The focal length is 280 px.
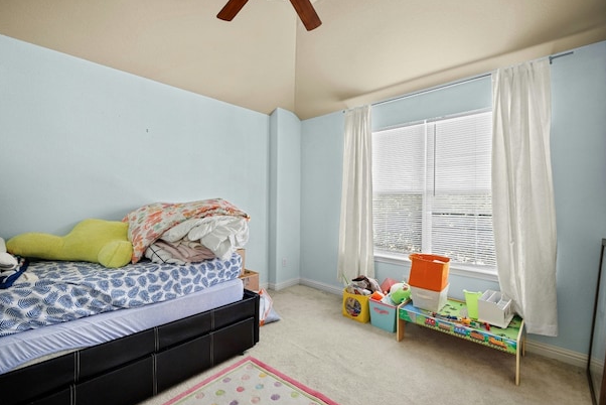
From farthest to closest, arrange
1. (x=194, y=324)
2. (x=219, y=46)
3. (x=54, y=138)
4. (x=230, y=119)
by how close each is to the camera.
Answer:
(x=230, y=119) → (x=219, y=46) → (x=54, y=138) → (x=194, y=324)

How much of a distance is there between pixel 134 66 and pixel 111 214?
1332 mm

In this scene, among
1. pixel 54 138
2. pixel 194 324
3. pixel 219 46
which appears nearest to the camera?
pixel 194 324

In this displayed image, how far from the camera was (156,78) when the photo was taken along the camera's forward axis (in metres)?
2.66

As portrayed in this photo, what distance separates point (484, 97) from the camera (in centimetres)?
248

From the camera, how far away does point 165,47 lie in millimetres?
2438

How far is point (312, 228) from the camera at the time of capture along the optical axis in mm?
3824

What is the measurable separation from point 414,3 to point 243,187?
246 centimetres

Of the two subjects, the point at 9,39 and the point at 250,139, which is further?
the point at 250,139

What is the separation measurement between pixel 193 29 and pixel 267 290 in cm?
296

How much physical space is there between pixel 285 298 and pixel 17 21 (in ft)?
10.8

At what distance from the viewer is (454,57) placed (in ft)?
7.81

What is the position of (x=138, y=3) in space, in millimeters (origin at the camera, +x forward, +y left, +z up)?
(2063, 1230, 1484)

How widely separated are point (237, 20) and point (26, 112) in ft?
5.86

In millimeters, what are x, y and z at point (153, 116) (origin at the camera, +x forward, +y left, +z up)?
(2689, 1456, 837)

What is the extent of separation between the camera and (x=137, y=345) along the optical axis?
5.15 ft

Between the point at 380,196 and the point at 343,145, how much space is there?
0.77 meters

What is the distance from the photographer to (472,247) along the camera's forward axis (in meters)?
2.55

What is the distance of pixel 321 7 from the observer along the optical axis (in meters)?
2.47

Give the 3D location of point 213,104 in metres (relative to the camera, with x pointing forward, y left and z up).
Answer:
(3.13, 1.01, 1.11)

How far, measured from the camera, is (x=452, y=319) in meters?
2.15

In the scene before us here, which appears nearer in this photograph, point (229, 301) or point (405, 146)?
point (229, 301)

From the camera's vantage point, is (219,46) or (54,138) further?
(219,46)
